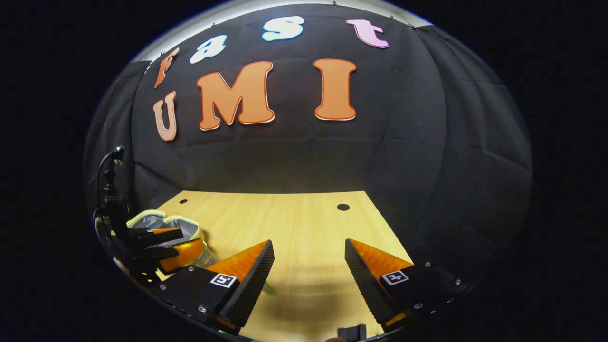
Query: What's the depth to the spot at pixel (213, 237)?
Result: 41.5 centimetres.
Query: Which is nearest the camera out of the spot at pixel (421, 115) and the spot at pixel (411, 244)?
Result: The spot at pixel (421, 115).
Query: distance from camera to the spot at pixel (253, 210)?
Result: 59.7 centimetres.
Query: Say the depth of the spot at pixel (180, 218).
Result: 39.6 centimetres.
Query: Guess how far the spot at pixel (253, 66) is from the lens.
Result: 42.1 centimetres.
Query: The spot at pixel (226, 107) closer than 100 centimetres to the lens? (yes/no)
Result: Yes.
